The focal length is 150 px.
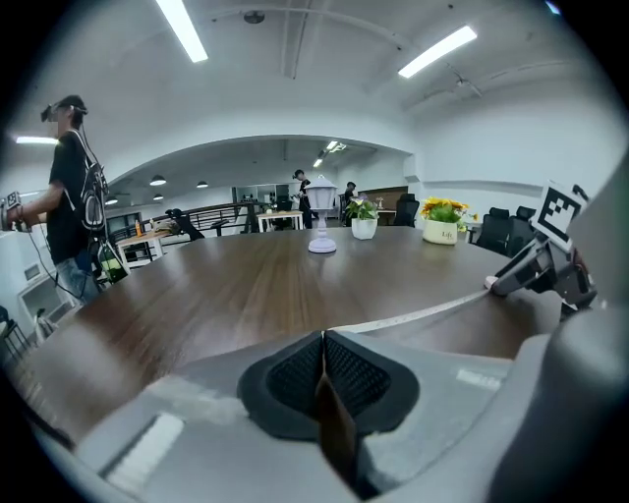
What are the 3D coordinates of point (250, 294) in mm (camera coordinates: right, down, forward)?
(-96, 57, 196)

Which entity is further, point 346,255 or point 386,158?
point 386,158

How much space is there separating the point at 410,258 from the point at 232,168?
17.611 ft

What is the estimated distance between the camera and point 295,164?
14.422 feet

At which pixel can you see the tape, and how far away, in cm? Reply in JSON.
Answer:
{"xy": [424, 314], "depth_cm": 14.2}

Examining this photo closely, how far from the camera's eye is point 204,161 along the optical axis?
354.6 cm

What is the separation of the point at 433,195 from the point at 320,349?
3636 millimetres

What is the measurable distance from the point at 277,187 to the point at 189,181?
2.987 m

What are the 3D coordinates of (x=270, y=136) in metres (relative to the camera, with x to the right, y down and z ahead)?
(-0.814, -2.071, 2.102)

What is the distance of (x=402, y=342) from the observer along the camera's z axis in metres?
0.125

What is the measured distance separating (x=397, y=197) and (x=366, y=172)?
1.531 m

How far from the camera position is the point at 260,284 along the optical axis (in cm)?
22.3

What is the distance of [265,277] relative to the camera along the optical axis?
9.64 inches

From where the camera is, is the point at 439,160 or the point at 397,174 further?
the point at 397,174

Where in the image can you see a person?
[74,196]

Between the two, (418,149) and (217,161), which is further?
(217,161)

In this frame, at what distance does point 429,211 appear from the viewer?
45.5cm

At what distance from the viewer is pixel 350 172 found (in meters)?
4.921

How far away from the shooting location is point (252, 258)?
335 mm
